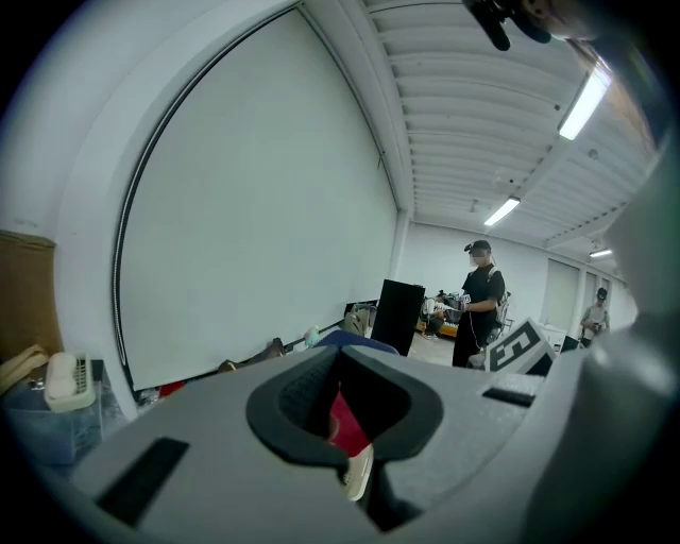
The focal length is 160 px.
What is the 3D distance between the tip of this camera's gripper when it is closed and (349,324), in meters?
1.678

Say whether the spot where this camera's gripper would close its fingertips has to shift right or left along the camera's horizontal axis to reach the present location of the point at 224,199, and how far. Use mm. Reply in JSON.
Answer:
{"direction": "left", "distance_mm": 419}

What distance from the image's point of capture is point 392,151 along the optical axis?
5.791 ft

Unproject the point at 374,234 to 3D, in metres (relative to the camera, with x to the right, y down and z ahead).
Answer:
(0.476, -0.457, 2.121)

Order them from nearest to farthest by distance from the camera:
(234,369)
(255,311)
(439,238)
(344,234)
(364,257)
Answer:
(234,369), (255,311), (344,234), (364,257), (439,238)

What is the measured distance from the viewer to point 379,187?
2014 mm

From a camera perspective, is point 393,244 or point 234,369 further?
point 393,244

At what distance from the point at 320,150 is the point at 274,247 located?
66.8 cm

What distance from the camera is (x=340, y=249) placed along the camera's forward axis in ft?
4.431

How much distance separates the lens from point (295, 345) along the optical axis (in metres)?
1.019

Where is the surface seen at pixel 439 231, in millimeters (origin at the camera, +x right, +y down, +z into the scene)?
(2803, -1032, 4016)

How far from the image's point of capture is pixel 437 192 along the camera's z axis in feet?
9.389

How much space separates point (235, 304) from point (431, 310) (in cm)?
368.4

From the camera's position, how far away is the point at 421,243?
13.582 ft

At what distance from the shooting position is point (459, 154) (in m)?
1.699

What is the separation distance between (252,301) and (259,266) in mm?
165

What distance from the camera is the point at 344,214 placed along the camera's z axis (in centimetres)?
130.3

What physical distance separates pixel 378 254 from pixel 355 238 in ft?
3.412

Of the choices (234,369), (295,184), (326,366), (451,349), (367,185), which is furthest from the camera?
(451,349)

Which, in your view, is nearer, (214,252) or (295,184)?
(214,252)

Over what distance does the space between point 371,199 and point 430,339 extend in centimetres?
317.6

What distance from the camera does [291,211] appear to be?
2.583ft

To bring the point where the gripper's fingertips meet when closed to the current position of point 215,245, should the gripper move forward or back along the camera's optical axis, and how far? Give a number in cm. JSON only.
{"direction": "forward", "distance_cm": 37.5}

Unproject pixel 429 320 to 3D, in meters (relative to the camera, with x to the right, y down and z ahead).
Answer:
(2.015, 1.177, 3.205)

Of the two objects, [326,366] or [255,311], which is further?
[255,311]

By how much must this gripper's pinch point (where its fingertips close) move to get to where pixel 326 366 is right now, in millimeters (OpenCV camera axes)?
(-16, 10, -16)

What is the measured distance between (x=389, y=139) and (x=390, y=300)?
186.1cm
